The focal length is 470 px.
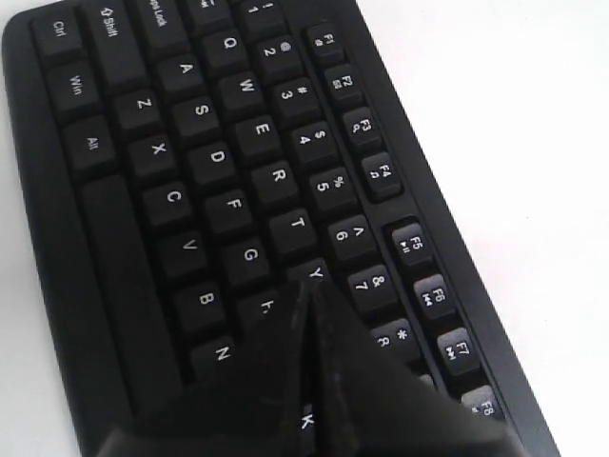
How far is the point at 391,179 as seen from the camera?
0.170m

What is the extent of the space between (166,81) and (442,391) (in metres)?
0.146

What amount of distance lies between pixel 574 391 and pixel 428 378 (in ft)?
0.225

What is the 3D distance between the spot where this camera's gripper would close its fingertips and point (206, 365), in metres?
0.049

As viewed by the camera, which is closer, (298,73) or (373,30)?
(298,73)

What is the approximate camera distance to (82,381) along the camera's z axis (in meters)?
0.154

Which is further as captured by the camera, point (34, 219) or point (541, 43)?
point (541, 43)

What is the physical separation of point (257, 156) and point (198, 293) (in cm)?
5.3

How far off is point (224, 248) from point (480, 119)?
12.5 centimetres

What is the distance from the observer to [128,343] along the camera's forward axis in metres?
0.154

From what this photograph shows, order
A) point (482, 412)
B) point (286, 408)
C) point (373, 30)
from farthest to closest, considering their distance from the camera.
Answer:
point (373, 30) > point (482, 412) > point (286, 408)

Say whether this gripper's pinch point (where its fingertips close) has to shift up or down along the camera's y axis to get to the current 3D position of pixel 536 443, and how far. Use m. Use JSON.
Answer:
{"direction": "down", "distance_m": 0.041}

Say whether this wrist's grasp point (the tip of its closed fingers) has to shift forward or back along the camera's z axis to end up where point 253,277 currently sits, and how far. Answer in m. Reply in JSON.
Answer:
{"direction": "forward", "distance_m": 0.040}

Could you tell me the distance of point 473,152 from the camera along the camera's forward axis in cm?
20.2

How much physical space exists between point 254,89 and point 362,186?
0.054 m

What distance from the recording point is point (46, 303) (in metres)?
0.163

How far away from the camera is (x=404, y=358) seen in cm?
15.5

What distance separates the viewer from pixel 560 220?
197 millimetres

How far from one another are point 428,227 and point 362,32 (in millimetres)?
82

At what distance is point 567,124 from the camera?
0.686 feet

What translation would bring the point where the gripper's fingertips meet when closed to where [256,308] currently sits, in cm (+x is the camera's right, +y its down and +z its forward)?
(-1.7, 0.0, 3.7)

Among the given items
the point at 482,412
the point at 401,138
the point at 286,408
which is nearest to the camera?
the point at 286,408

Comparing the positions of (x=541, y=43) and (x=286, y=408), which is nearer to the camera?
(x=286, y=408)

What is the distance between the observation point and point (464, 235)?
7.57 inches

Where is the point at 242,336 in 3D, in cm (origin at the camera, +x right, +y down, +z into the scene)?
(-2.0, 4.2, 15.6)

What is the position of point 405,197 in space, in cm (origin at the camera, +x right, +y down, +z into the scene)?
(3.7, -0.4, 17.2)

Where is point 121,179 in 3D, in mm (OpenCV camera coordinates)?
(-64, -11, 166)
